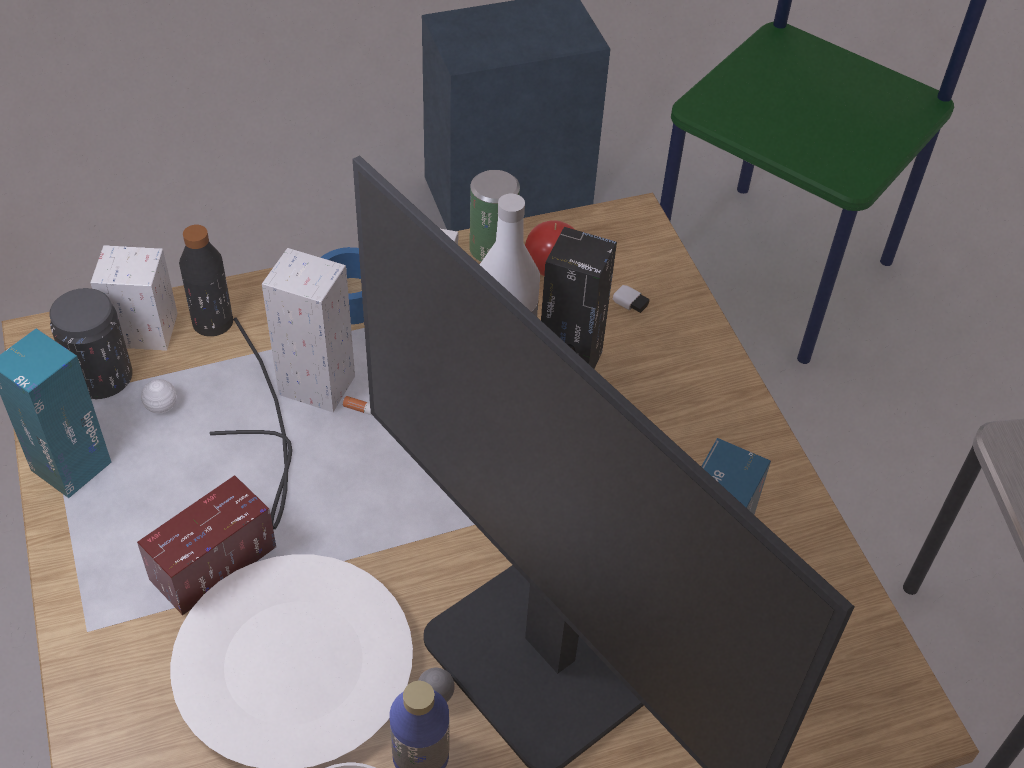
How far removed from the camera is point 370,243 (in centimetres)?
124.9

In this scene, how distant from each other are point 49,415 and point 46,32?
7.565 feet

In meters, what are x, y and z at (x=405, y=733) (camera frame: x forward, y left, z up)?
(1.278, 0.103, -0.338)

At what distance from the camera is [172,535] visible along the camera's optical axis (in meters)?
1.436

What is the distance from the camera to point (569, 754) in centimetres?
136.3

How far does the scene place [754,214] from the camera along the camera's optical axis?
3081mm

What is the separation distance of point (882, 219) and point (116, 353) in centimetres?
202.8

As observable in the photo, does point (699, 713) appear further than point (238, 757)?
No

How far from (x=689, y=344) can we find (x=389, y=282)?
0.610 meters

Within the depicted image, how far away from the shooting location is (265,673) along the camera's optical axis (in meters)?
1.416

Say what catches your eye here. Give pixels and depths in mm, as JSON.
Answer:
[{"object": "box", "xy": [579, 291], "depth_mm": 1573}]

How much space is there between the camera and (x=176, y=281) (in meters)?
2.873

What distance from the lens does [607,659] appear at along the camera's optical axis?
1271 millimetres

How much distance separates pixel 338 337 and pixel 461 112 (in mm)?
1247

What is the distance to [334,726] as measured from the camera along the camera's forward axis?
1373 millimetres

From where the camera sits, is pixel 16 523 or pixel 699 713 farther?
pixel 16 523

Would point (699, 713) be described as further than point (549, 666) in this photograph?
No

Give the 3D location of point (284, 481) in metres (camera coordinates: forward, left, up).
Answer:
(1.579, 0.272, -0.117)
